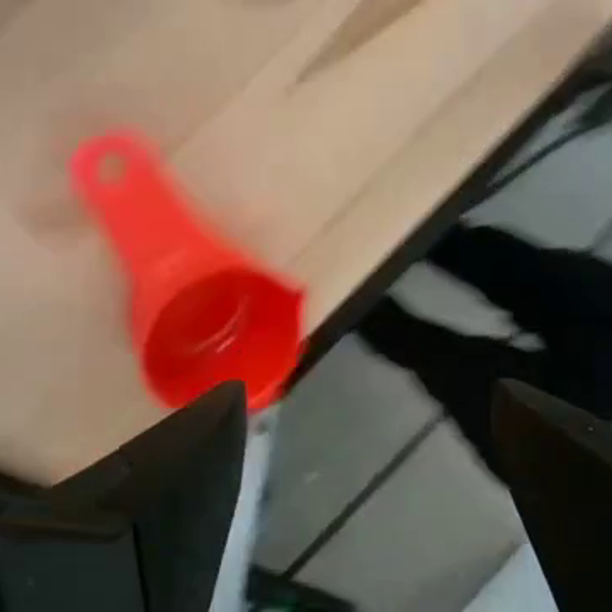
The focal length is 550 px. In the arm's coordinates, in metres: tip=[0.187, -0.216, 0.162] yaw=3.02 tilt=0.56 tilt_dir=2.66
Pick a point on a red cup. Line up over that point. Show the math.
Red cup: pixel (215, 311)
Spot straight below the gripper: (142, 174)
Offset right in the image ≈ 0.023 m
Offset up in the image ≈ -0.076 m
Image right, in the arm's axes = (cos(yaw), sin(yaw)) = (cos(3.02), sin(3.02)) = (-0.993, 0.121)
Image up, in the arm's axes = (-sin(yaw), cos(yaw)) = (-0.121, -0.993)
Move = offset right × image right + offset up × image up = 0.023 × (-0.993, 0.121) + (-0.076) × (-0.121, -0.993) = (-0.014, 0.078) m
Target = tip + move = (0.187, -0.216) + (-0.014, 0.078) = (0.173, -0.138) m
Length of the move = √((-0.014)² + 0.078²) = 0.079 m
Lined up to begin with (within 0.02 m)? 0.079 ≥ 0.02, so no
